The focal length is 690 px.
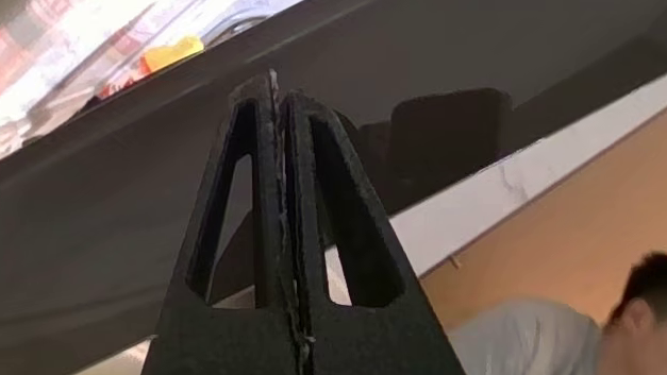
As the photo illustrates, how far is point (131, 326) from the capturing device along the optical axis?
0.514 ft

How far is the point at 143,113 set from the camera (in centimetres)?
14.2

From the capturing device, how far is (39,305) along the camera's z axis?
155 mm

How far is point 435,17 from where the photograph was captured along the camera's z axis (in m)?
0.142

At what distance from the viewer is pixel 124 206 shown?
0.148 meters

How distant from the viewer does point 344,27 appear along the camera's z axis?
13.7 centimetres

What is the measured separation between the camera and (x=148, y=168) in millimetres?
146
